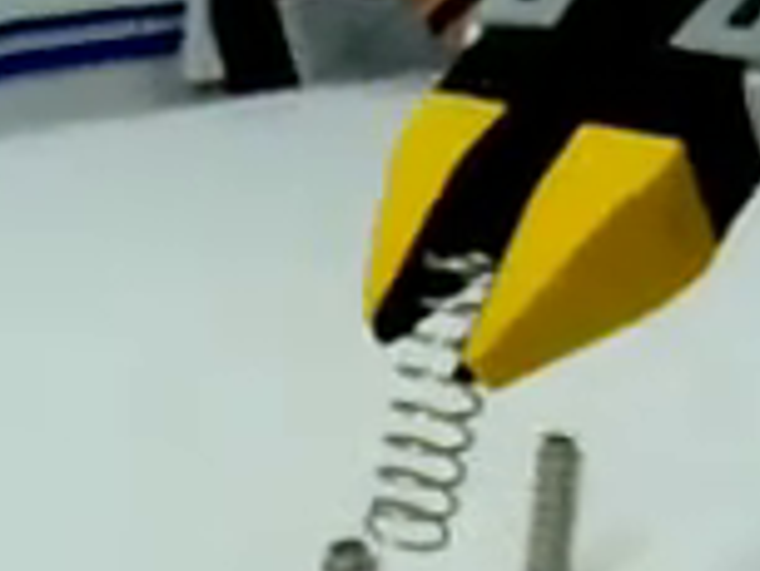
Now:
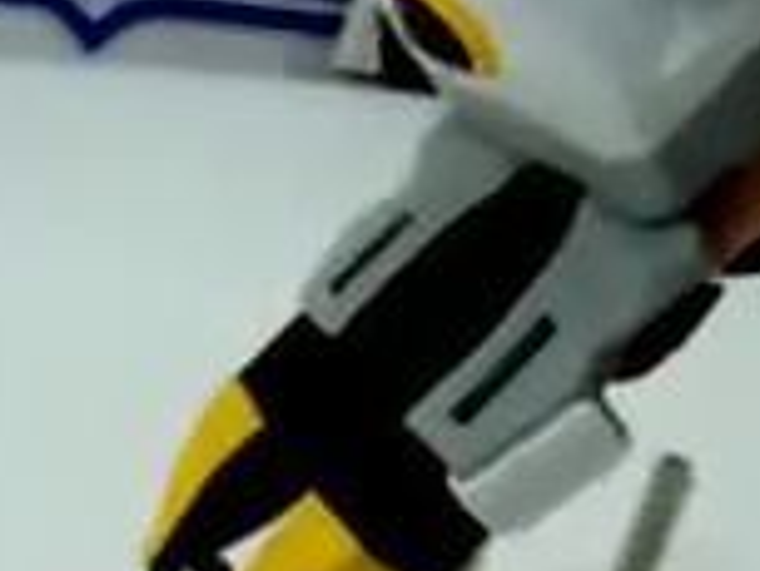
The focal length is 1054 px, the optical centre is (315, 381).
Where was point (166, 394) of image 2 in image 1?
[60, 490]
